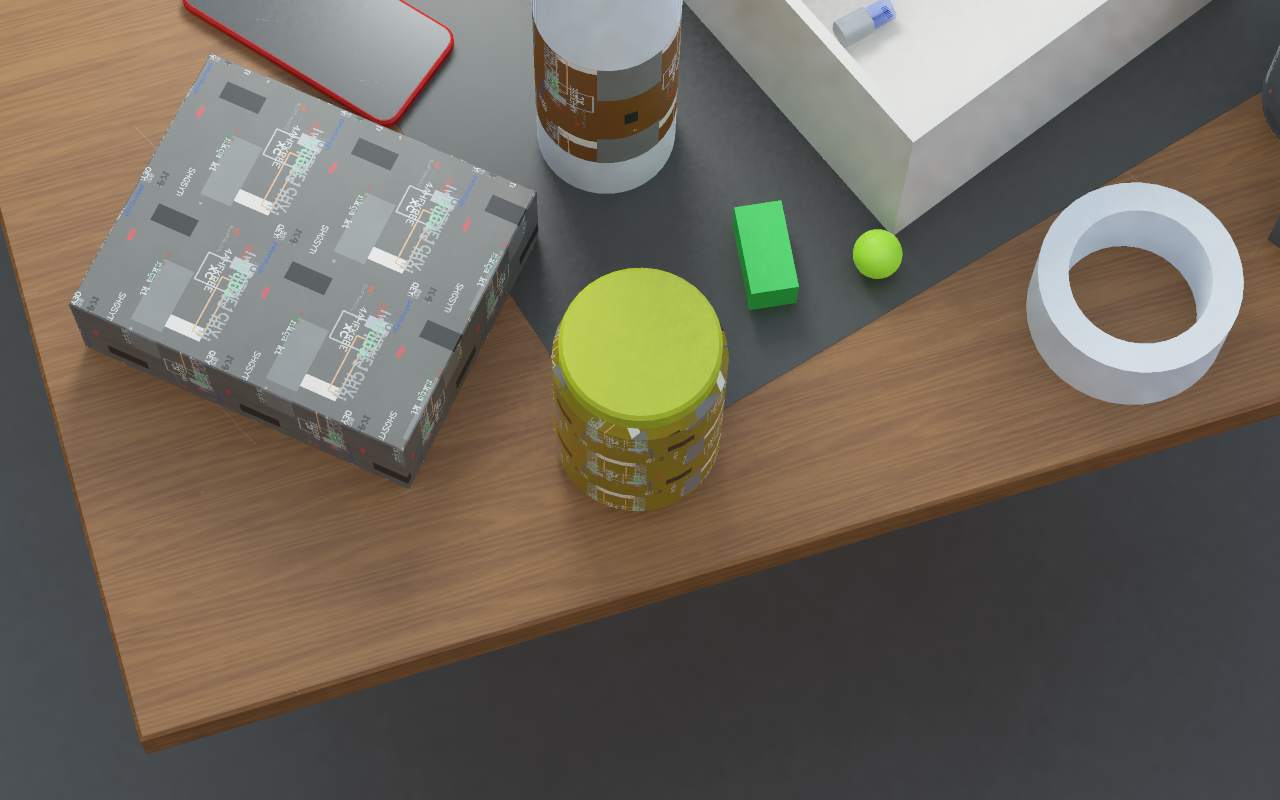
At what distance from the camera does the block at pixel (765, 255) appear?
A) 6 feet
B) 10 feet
A
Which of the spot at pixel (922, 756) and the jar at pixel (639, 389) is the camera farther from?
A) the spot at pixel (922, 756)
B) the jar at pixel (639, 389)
A
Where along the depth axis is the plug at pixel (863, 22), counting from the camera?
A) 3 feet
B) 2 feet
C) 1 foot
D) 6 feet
D
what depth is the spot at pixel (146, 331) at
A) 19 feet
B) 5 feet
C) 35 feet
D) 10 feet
B
